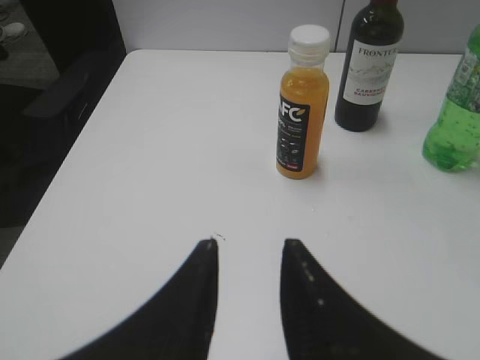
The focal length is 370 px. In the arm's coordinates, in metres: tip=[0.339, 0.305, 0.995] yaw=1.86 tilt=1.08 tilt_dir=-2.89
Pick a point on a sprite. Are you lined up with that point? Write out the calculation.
Sprite: at (455, 112)
Spot straight below the gripper: below the picture
Offset right in the picture ≈ 0.245 m
Offset up in the picture ≈ 0.270 m
Picture right, in the arm's axes = (cos(yaw), sin(yaw)) = (cos(1.86), sin(1.86)) = (-0.285, 0.958)
Picture up, in the arm's axes = (-sin(yaw), cos(yaw)) = (-0.958, -0.285)
Move = offset right × picture right + offset up × picture up = 0.245 × (-0.285, 0.958) + 0.270 × (-0.958, -0.285) = (-0.328, 0.158) m
Target = tip + move = (0.339, 0.305) + (-0.328, 0.158) = (0.011, 0.463) m
Length of the move = √((-0.328)² + 0.158²) = 0.364 m
Lined up (within 0.02 m)? 0.364 ≥ 0.02, so no
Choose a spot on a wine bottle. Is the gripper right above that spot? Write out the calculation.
Wine bottle: at (368, 64)
Spot straight below the gripper: below the picture
Offset right in the picture ≈ 0.159 m
Offset up in the picture ≈ 0.343 m
Picture right, in the arm's axes = (cos(yaw), sin(yaw)) = (cos(1.86), sin(1.86)) = (-0.285, 0.958)
Picture up, in the arm's axes = (-sin(yaw), cos(yaw)) = (-0.958, -0.285)
Move = offset right × picture right + offset up × picture up = 0.159 × (-0.285, 0.958) + 0.343 × (-0.958, -0.285) = (-0.374, 0.055) m
Target = tip + move = (0.339, 0.305) + (-0.374, 0.055) = (-0.035, 0.360) m
Length of the move = √((-0.374)² + 0.055²) = 0.378 m
Lined up (within 0.02 m)? 0.378 ≥ 0.02, so no
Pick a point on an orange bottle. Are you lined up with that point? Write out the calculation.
Orange bottle: at (303, 105)
Spot straight below the gripper: below the picture
Offset right in the picture ≈ 0.069 m
Offset up in the picture ≈ 0.250 m
Picture right, in the arm's axes = (cos(yaw), sin(yaw)) = (cos(1.86), sin(1.86)) = (-0.285, 0.958)
Picture up, in the arm's axes = (-sin(yaw), cos(yaw)) = (-0.958, -0.285)
Move = offset right × picture right + offset up × picture up = 0.069 × (-0.285, 0.958) + 0.250 × (-0.958, -0.285) = (-0.259, -0.005) m
Target = tip + move = (0.339, 0.305) + (-0.259, -0.005) = (0.080, 0.300) m
Length of the move = √((-0.259)² + (-0.005)²) = 0.259 m
Lined up (within 0.02 m)? 0.259 ≥ 0.02, so no
